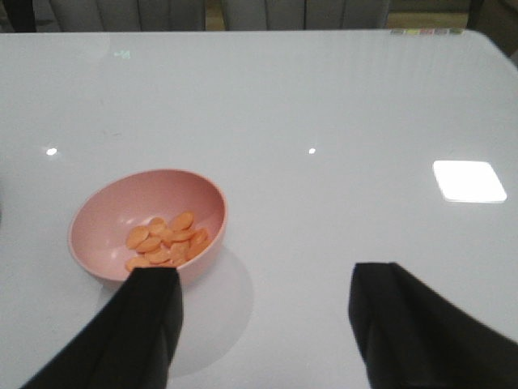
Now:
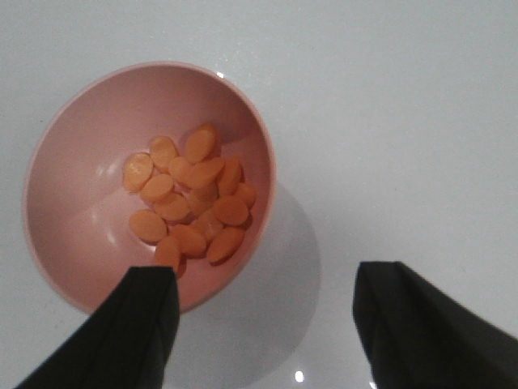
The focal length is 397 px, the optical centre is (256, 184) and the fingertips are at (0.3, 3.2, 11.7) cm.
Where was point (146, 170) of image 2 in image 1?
[144, 235]
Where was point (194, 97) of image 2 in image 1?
[184, 192]
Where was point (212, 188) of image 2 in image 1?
[185, 245]
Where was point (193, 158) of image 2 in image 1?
[176, 228]
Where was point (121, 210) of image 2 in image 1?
[122, 256]
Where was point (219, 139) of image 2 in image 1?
[195, 221]
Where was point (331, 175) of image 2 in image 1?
[265, 248]
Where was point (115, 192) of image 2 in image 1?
[120, 246]
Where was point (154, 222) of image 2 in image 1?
[143, 263]
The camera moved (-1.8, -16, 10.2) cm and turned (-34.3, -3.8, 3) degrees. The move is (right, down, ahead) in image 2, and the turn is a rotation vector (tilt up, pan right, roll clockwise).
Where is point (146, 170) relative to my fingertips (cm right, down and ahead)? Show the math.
In image 1: (144, 235)
Lens distortion: small
Corrected for the turn = (144, 235) rotated by (34.3, 3.8, -3) degrees = (159, -11)
Shift in y = -11 - 170 = -181 px
Pixels from centre = -11 - 184 = -195 px
Depth = (focal length × move down - pixels from centre × move ahead) / shift = (397 × (-16) - (-195) × 10.2) / (-181) = (-6352 - (-1989)) / (-181) = -4363 / (-181) = 24.1 cm
Right of the camera = (x - centre x) × depth / focal length = (146 - 256) × 24.1 / 397 = -6.7 cm
Down from the camera = (y - centre y) × depth / focal length = (170 - 184) × 24.1 / 397 = -0.8 cm
From the fingertips = (right, down, depth) - fingertips = (-6.7, -0.8, 24.1) - (0.3, 3.2, 11.7) = (-7.0, -4.0, 12.4) cm
Between the fingers? no
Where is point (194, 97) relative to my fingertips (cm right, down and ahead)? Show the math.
In image 1: (184, 192)
Lens distortion: small
Corrected for the turn = (184, 192) rotated by (34.3, 3.8, -3) degrees = (194, -70)
Shift in y = -70 - 97 = -167 px
Pixels from centre = -70 - 184 = -254 px
Depth = (focal length × move down - pixels from centre × move ahead) / shift = (397 × (-16) - (-254) × 10.2) / (-167) = (-6352 - (-2590.8)) / (-167) = -3761.2 / (-167) = 22.5 cm
Right of the camera = (x - centre x) × depth / focal length = (194 - 256) × 22.5 / 397 = -3.5 cm
Down from the camera = (y - centre y) × depth / focal length = (97 - 184) × 22.5 / 397 = -4.9 cm
From the fingertips = (right, down, depth) - fingertips = (-3.5, -4.9, 22.5) - (0.3, 3.2, 11.7) = (-3.8, -8.1, 10.8) cm
Between the fingers? no
